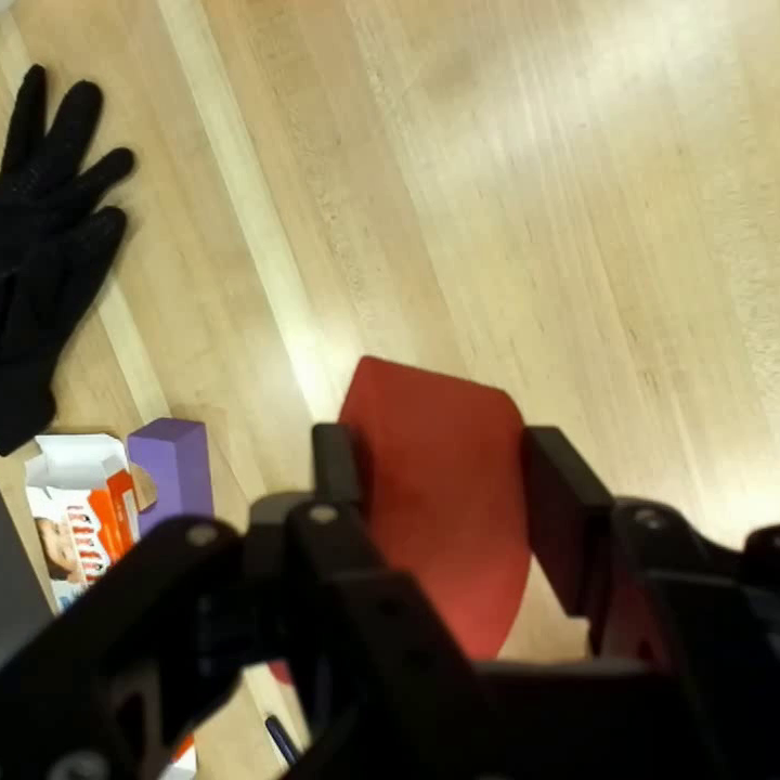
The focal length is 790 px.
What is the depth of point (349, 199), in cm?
43.8
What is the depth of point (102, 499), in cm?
56.8
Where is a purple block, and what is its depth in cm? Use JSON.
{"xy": [189, 467], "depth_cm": 51.9}
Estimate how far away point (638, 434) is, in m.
0.404
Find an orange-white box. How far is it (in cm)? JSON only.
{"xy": [87, 519], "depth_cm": 57.7}
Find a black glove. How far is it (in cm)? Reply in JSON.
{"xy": [11, 272], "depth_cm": 51.4}
